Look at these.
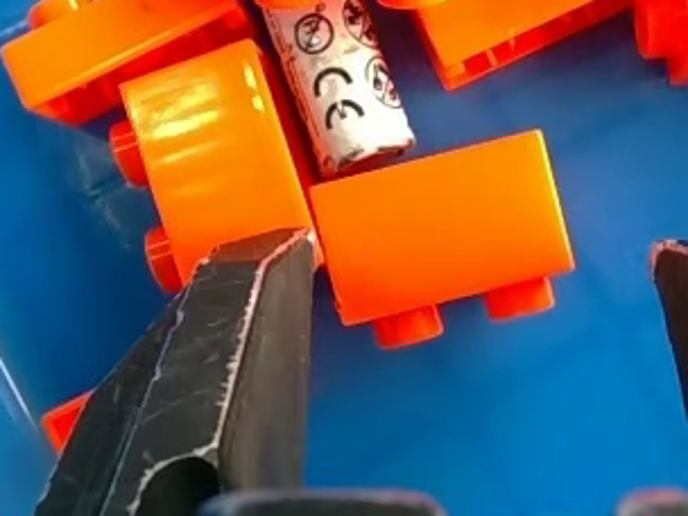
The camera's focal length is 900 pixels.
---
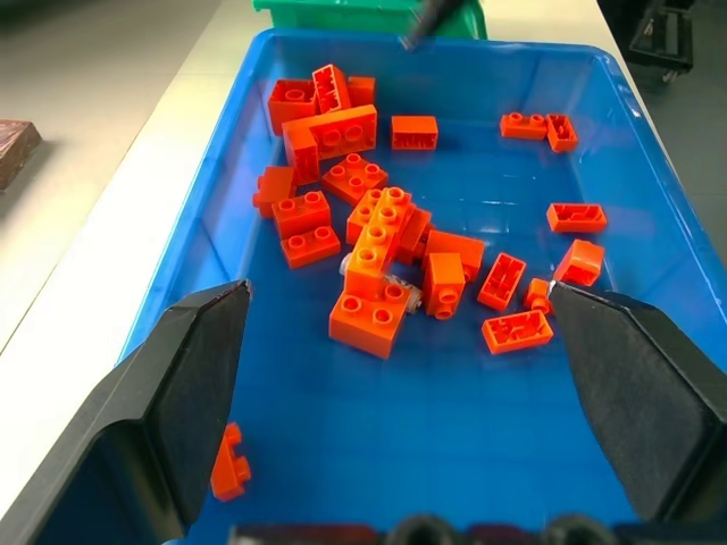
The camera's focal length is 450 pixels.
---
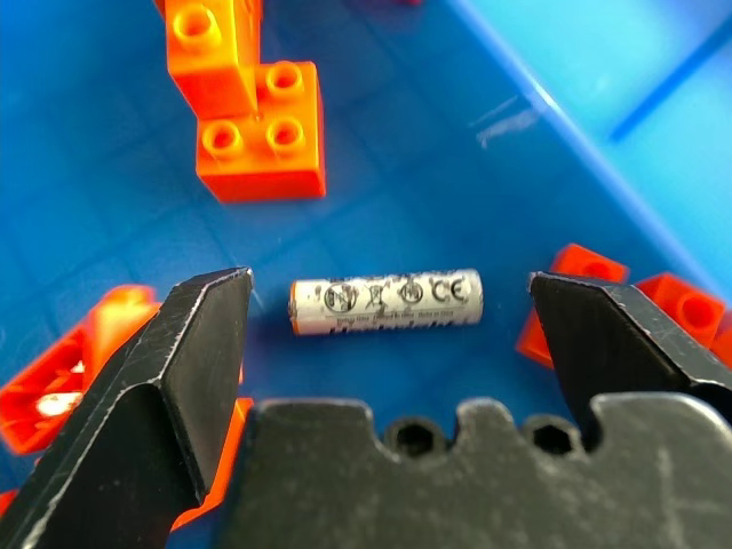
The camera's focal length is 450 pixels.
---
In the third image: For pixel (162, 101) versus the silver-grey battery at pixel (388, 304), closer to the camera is the silver-grey battery at pixel (388, 304).
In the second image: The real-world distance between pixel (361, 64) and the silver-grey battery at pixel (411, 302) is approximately 17.7 cm.
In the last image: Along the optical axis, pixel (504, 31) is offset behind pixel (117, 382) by 7.7 cm.
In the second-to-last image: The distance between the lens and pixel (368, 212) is 24.5 cm.
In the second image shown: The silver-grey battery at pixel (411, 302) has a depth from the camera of 22.1 cm.
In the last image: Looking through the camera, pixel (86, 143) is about 13.0 cm away.
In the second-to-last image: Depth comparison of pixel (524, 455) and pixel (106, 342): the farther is pixel (106, 342).
